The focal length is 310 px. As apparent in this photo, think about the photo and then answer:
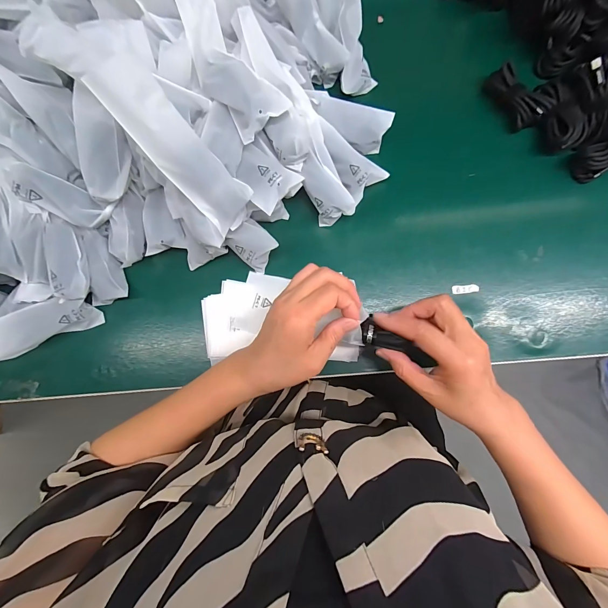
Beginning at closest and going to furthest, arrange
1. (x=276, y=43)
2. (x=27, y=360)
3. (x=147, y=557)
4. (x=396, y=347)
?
(x=147, y=557), (x=396, y=347), (x=276, y=43), (x=27, y=360)

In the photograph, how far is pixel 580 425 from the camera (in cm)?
102.5

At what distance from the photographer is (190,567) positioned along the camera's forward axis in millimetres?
171

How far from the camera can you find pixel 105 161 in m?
0.328

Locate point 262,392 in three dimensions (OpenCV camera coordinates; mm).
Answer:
(-38, 80, 284)

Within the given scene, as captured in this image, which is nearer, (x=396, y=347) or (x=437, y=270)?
(x=396, y=347)

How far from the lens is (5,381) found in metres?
0.391

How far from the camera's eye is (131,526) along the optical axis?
20.2 centimetres

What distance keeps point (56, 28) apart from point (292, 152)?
0.215 metres

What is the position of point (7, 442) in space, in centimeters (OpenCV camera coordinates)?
(-117.4, 55.0, 124.3)

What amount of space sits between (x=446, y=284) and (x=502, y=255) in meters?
0.071

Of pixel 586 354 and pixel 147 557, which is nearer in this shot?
pixel 147 557

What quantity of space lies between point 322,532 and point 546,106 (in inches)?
18.08

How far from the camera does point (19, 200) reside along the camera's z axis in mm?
325

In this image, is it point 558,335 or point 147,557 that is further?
point 558,335

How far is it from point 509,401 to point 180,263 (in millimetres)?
376

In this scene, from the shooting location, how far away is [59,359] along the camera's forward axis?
39.5 cm

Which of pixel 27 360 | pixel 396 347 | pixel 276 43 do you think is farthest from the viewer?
pixel 27 360

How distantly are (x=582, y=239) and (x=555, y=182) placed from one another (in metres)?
0.072

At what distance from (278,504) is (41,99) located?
1.394ft

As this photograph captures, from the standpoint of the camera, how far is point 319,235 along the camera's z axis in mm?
382

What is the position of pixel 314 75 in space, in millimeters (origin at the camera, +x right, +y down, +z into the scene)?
(13, -279, 382)

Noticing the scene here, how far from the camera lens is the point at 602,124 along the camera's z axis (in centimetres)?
33.2
